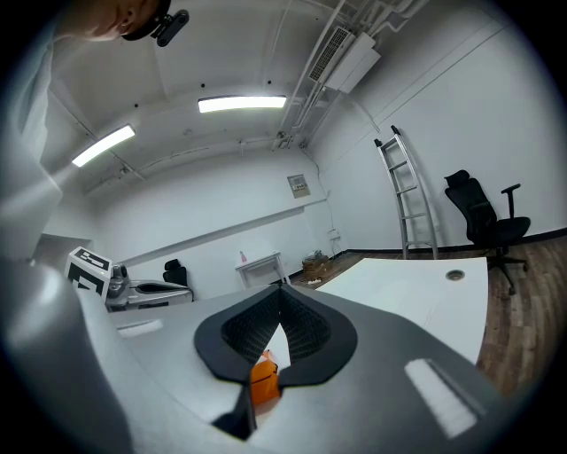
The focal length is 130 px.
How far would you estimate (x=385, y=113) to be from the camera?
4.121ft

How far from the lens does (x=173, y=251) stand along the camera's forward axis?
6.399 feet

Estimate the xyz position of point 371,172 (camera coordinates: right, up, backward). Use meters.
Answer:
(1.380, 0.774, -1.816)

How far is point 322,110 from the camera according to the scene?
208.9cm

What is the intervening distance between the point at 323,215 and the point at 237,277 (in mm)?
2164

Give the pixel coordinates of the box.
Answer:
[263,383]

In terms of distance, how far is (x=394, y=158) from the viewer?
4.653 ft

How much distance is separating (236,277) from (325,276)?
1557 millimetres

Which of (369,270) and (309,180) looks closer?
(369,270)

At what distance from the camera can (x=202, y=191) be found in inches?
87.20

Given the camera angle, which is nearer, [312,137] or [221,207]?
[221,207]

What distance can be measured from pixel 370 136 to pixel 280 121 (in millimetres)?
1664

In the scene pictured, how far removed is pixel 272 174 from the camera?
266.0cm

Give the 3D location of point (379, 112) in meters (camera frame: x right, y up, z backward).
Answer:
(1.344, 1.540, -1.316)

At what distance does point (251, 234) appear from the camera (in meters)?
2.398

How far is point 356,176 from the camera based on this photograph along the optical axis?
2098 mm

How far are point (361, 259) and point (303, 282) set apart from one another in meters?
1.132
